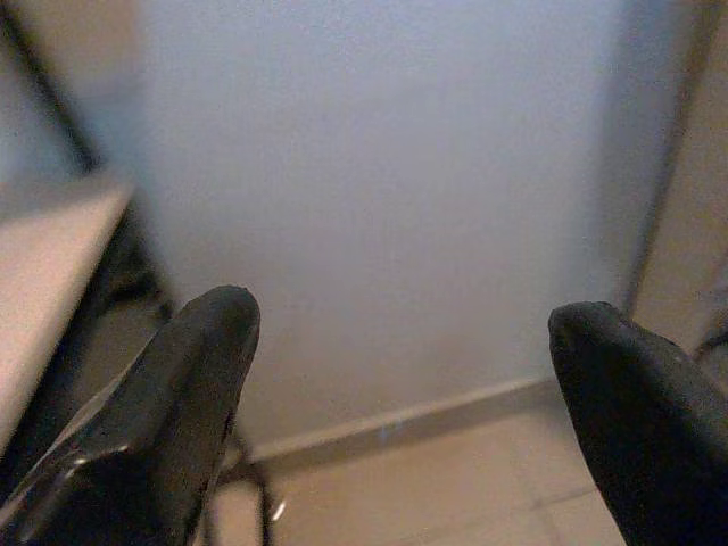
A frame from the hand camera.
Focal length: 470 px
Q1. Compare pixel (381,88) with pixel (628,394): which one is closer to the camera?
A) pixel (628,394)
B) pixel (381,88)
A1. A

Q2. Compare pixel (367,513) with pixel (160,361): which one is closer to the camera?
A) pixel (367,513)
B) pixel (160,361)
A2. B

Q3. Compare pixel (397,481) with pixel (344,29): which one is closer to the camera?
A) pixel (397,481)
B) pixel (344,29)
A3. B

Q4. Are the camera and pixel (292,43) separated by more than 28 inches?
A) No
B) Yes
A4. A

